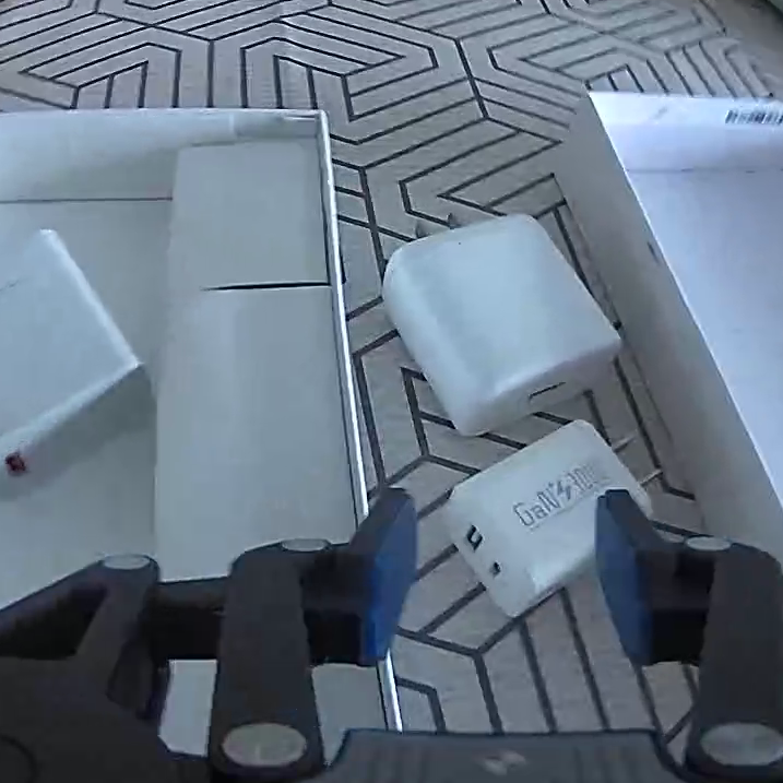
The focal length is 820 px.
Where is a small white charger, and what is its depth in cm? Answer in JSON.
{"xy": [522, 518], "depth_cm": 19.8}
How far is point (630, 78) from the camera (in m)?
0.386
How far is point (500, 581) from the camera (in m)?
0.202
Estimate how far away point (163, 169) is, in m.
0.255
